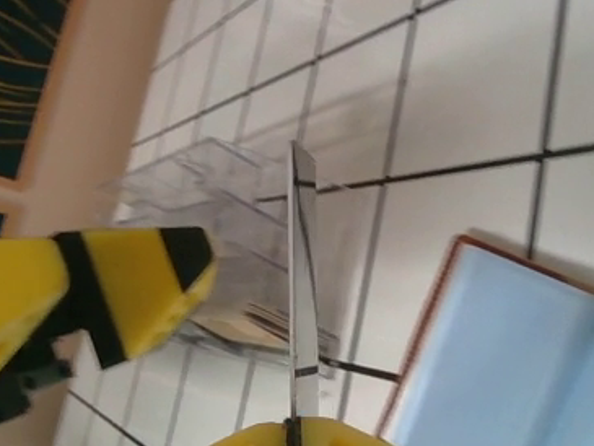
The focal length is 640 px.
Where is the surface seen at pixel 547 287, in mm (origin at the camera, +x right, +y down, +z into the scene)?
(94, 24, 242)

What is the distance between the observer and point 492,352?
250mm

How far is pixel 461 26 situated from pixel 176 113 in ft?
1.35

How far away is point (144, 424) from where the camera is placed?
53.1 cm

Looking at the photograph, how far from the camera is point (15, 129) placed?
786 mm

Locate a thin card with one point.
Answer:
(303, 298)

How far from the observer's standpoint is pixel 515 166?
27.5 cm

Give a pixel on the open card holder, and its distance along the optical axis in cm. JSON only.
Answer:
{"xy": [575, 378], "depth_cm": 21.9}

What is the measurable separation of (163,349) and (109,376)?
0.13 metres

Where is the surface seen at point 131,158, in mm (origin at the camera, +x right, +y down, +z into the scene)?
(-204, -79, 782)

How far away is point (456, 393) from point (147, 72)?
2.257 feet

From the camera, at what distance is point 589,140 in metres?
0.25

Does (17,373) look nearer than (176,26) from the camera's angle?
Yes

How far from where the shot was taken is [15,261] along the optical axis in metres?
0.16

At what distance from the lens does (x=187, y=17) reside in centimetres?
74.4

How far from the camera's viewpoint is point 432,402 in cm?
27.0

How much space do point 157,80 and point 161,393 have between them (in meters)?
0.41

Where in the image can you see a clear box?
[231, 189]

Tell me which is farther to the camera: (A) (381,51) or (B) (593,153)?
(A) (381,51)

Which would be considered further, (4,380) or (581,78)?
(581,78)
